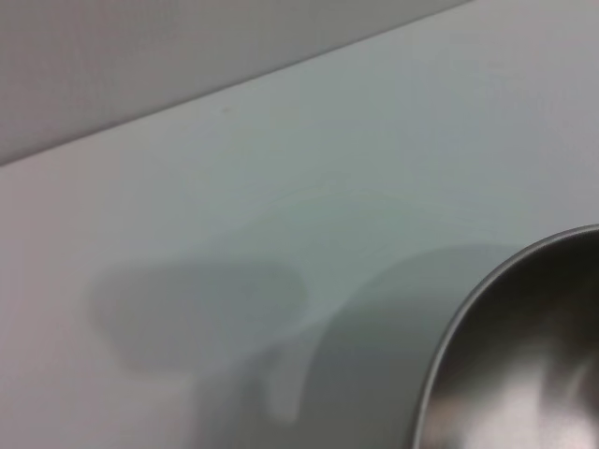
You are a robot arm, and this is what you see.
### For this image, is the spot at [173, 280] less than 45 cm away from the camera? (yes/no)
Yes.

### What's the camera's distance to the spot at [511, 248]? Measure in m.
Approximately 0.348 m.

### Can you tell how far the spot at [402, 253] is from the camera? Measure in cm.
34.2 cm from the camera.

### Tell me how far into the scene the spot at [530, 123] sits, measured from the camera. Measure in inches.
15.6 in.

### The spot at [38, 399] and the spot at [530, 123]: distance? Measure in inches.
Best guess: 13.7 in.

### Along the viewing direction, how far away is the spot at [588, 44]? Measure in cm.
I'd estimate 43.6 cm.

